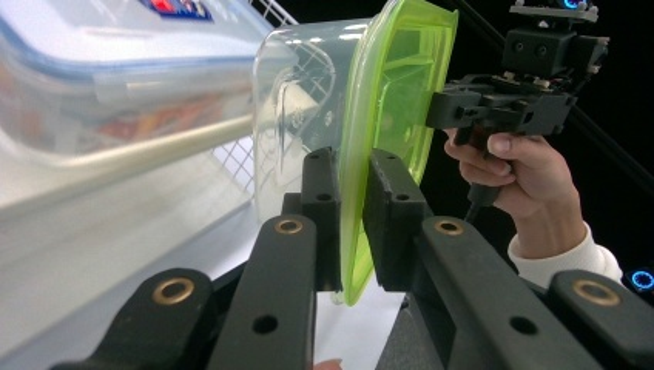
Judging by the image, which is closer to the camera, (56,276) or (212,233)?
(56,276)

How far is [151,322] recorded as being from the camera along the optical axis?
0.052 metres

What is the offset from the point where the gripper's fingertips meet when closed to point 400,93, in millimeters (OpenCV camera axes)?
(38, -49, 88)

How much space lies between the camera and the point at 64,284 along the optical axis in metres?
0.309

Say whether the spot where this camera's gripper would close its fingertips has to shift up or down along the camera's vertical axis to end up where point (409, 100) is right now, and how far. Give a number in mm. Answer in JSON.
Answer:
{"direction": "up", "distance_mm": 47}

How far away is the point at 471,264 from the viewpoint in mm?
65

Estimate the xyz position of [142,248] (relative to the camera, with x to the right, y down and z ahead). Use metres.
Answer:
(-0.206, 0.071, 0.372)

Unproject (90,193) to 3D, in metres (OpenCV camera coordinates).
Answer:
(-0.268, 0.009, 0.376)

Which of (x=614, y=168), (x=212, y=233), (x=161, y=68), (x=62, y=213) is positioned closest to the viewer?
(x=161, y=68)

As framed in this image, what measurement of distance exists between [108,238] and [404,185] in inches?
14.76

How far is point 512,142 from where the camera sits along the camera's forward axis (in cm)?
25.7

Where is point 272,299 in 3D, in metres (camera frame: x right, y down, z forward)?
(-0.009, 0.019, 0.056)

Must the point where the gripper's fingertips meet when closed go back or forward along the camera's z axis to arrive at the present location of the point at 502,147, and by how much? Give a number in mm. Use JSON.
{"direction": "forward", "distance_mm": 148}

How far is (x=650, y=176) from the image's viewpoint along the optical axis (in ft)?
3.102

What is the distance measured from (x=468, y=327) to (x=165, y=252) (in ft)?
1.294

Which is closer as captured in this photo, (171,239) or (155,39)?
(155,39)

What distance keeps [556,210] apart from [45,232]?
499 mm

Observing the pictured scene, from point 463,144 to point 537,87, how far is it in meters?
0.070

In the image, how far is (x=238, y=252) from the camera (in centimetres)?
45.2

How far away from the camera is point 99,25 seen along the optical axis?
0.551 feet

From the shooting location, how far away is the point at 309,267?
0.209ft

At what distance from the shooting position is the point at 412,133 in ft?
0.719

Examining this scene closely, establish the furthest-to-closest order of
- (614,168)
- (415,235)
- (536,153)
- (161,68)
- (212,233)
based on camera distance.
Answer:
(614,168) → (212,233) → (536,153) → (161,68) → (415,235)

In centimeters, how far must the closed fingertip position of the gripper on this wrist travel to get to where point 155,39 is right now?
15.0

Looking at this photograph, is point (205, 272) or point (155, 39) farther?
point (205, 272)

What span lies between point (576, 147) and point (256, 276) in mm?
1244

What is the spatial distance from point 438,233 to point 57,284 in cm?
36.8
